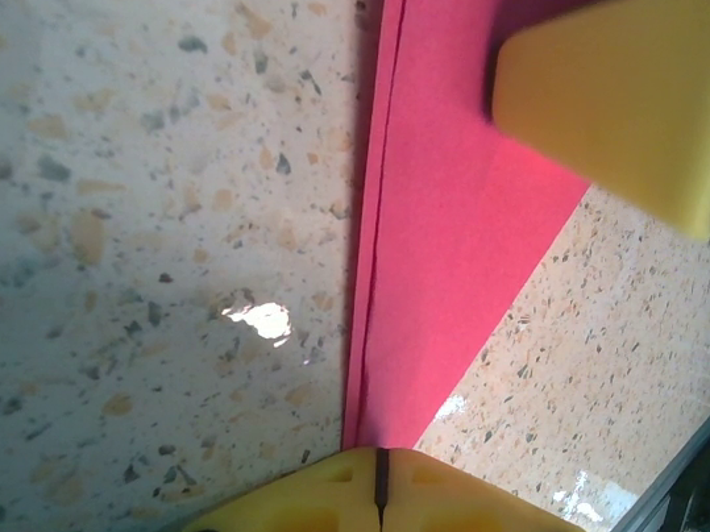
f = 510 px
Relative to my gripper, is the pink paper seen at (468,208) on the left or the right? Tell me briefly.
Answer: Right, I think.
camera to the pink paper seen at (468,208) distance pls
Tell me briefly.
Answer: Around 9 cm.
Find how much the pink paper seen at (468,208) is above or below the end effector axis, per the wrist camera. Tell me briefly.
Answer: I'd say 4 cm up.
